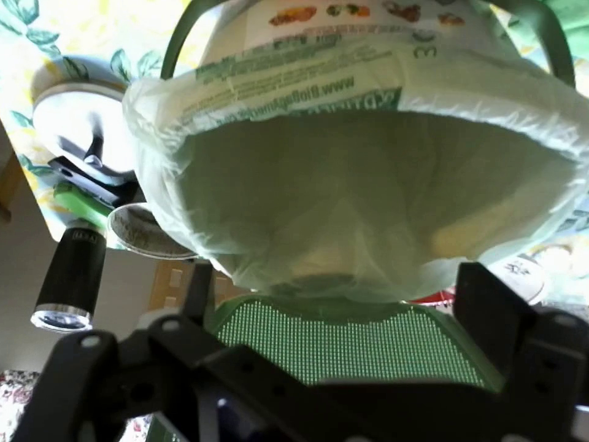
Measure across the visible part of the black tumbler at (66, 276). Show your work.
Real size ≈ 8.1 cm
Edges: (48, 270), (99, 287)
Apparent size = √((99 − 48)² + (287 − 270)²) = 54 px
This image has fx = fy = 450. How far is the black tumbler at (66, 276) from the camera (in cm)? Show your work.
Depth = focal length × real size / apparent size = 450 × 8.1 / 54 = 67.5 cm
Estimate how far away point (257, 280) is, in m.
0.367
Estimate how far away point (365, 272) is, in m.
0.351
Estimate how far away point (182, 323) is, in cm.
11.6
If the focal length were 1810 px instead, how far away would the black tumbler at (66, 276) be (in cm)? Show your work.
Depth = focal length × real size / apparent size = 1810 × 8.1 / 54 = 271.5 cm
